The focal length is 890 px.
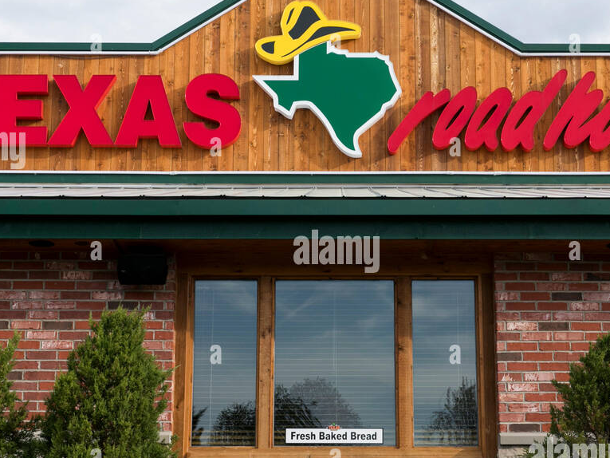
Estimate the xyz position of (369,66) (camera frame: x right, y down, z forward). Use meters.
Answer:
(0.67, -1.67, 9.30)

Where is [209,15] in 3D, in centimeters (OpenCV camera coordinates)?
(-99, -222, 946)

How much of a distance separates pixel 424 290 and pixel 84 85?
13.5ft

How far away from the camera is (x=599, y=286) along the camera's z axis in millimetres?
8248

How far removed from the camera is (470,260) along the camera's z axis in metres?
8.45

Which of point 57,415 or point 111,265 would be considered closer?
point 57,415

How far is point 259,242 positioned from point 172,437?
6.24 feet

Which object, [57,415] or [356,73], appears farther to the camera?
[356,73]

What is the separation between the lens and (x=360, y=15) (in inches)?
374

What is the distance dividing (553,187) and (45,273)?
16.4 ft

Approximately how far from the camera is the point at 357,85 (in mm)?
9239

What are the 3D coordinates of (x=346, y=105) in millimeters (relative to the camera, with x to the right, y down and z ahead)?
(427, -1255, 9166)

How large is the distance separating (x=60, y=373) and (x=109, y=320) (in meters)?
1.32

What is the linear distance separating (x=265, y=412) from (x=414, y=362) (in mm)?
1472

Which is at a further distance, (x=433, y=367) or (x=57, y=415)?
(x=433, y=367)

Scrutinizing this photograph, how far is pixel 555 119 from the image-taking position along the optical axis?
9034mm

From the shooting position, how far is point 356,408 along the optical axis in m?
8.14

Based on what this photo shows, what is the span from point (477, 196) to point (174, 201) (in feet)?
8.63

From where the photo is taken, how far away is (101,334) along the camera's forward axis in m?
6.99

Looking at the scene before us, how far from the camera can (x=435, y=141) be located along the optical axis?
29.6 feet

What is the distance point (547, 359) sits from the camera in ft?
26.4
